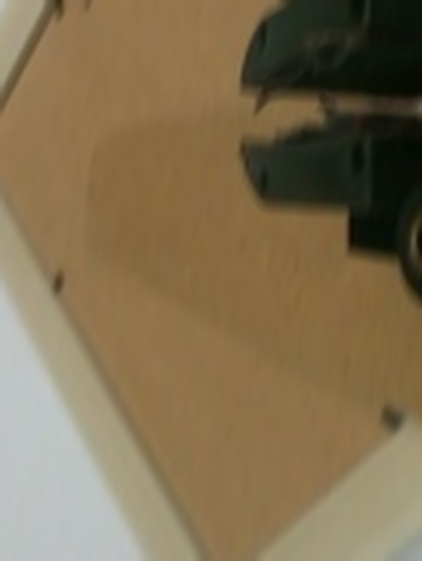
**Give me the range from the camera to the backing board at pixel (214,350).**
The backing board at pixel (214,350) sits about 252 millimetres away.

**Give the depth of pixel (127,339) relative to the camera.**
Its depth is about 281 millimetres.

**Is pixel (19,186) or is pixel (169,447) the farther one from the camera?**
That's pixel (19,186).

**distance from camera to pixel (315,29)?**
Approximately 81 millimetres.

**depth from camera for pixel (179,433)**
Approximately 267 millimetres.

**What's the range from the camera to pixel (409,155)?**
The depth is 76 millimetres.

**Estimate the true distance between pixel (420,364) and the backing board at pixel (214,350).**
approx 74 millimetres

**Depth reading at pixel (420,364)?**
Roughly 202 millimetres.

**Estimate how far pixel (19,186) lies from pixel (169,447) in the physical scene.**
My estimate is 126 millimetres.

